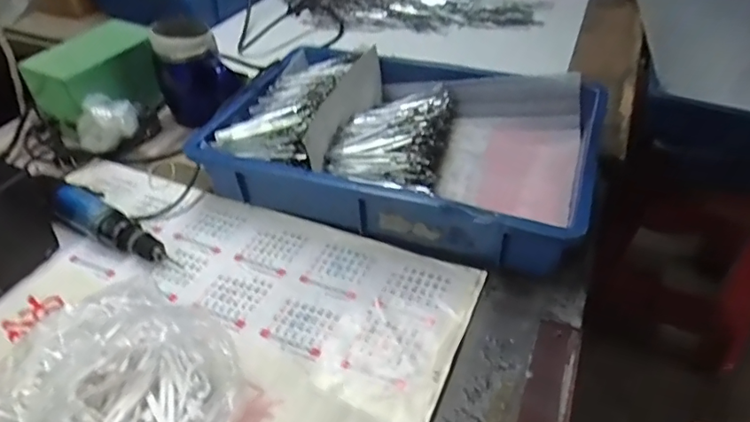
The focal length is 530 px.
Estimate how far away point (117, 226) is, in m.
0.552
